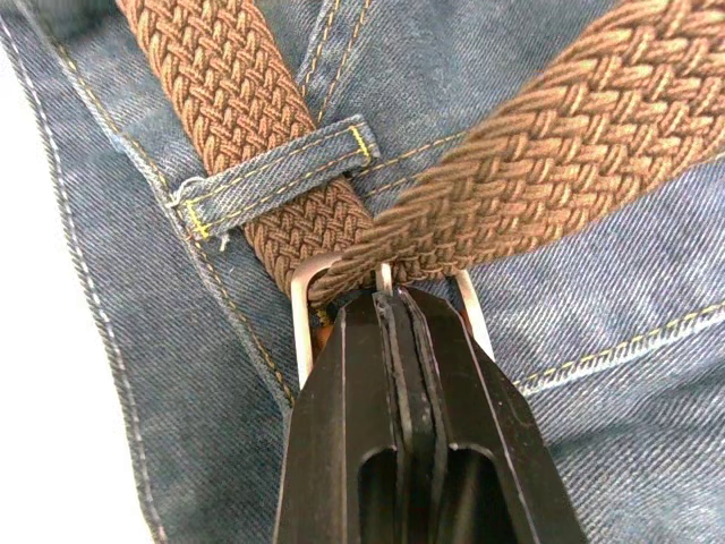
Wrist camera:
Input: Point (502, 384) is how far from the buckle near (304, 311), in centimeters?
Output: 4 cm
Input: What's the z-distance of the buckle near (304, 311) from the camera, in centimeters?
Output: 9 cm
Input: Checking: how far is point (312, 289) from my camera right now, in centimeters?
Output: 9 cm
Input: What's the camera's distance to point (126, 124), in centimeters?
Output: 11 cm
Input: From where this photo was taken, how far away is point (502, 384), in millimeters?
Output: 64 mm
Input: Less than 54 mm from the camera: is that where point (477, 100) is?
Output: no
